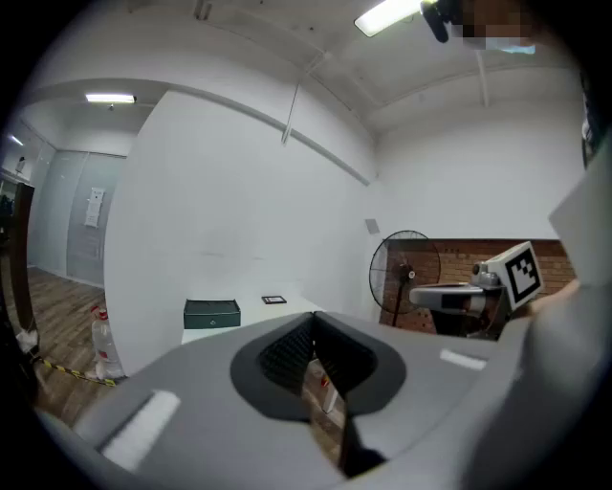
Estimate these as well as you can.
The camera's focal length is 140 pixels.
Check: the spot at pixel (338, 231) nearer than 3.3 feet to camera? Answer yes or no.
no
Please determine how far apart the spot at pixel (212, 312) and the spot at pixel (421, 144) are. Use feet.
~8 feet
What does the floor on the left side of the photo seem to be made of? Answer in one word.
Wood
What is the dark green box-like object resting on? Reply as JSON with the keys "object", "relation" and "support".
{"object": "dark green box-like object", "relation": "on", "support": "white table"}
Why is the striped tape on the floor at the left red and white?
The striped tape on the floor is actually yellow and black, not red and white.
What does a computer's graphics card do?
A graphics card processes and produces the images that are shown on a computer's display.
